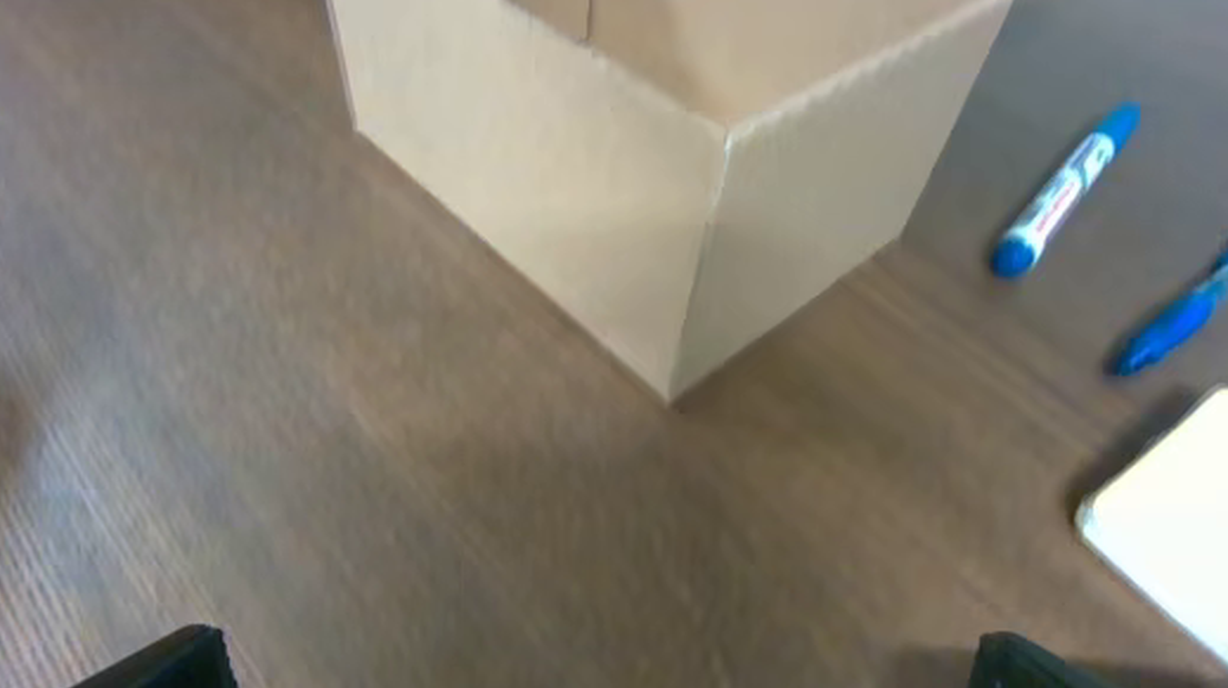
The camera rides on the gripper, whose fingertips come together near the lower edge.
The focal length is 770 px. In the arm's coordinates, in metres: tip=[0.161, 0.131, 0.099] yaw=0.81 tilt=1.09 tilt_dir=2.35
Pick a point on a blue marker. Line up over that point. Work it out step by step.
Blue marker: pixel (1049, 211)
Going straight down, the gripper lands: below the picture
Gap right in the picture ≈ 0.181 m
Gap up in the picture ≈ 0.213 m
Picture right, in the arm's axes = (cos(yaw), sin(yaw)) = (cos(0.81), sin(0.81)) = (0.689, 0.724)
Picture up, in the arm's axes = (-sin(yaw), cos(yaw)) = (-0.724, 0.689)
Move = gap right * picture right + gap up * picture up = 0.181 * (0.689, 0.724) + 0.213 * (-0.724, 0.689) = (-0.030, 0.278) m
Target = tip + move = (0.161, 0.131) + (-0.030, 0.278) = (0.131, 0.409) m
Length of the move = sqrt((-0.030)^2 + 0.278^2) = 0.280 m
Lined up already (within 0.02 m)? 0.280 >= 0.02, so no
